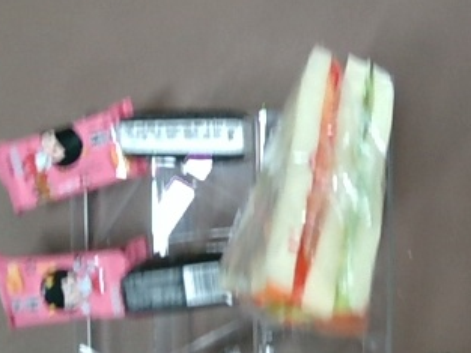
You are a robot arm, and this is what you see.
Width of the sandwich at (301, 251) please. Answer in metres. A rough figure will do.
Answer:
about 0.06 m
